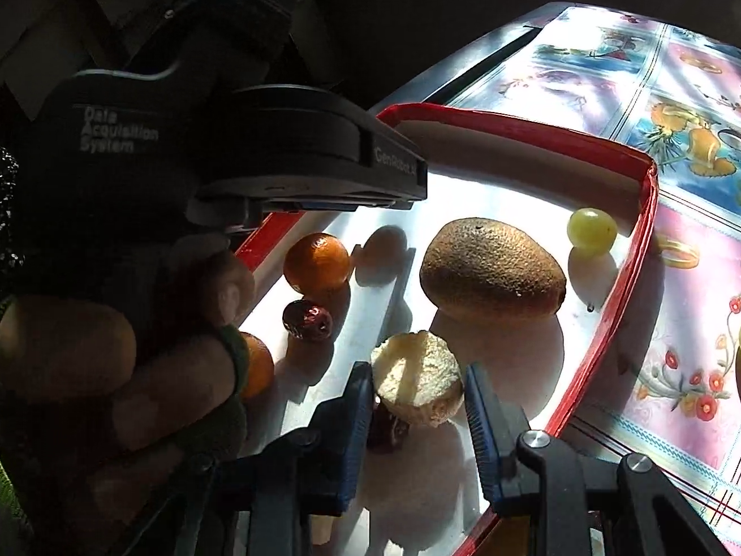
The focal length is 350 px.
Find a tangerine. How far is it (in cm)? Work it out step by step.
Location: (318, 264)
Opposite edges: (289, 283), (344, 246)
Span in pixels = √((344 − 289)² + (283 − 246)²) = 66 px
Real span ≈ 3.6 cm
Depth = focal length × real span / span in pixels = 350 × 3.6 / 66 = 19.1 cm
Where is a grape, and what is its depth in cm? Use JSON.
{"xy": [591, 228], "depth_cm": 14.9}
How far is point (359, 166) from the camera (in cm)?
7.6
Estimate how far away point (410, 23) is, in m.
1.250
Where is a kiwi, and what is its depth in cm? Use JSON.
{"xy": [482, 269], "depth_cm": 13.3}
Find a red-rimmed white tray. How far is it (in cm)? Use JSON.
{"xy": [419, 514], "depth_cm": 12.0}
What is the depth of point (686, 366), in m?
0.119
